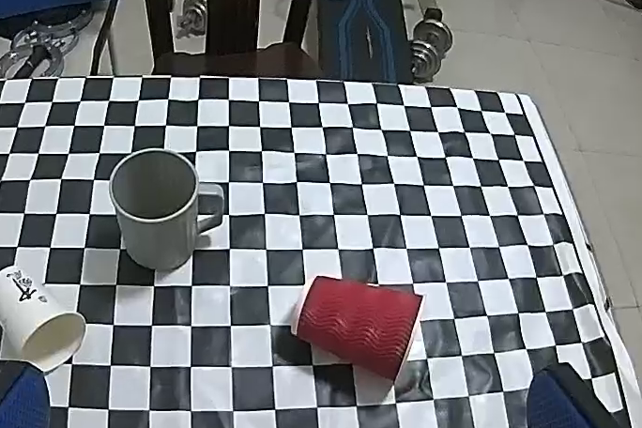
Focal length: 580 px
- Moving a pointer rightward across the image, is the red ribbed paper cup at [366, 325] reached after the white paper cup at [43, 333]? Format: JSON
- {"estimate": "yes"}
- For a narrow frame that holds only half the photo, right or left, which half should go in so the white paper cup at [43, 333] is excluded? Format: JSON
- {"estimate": "right"}
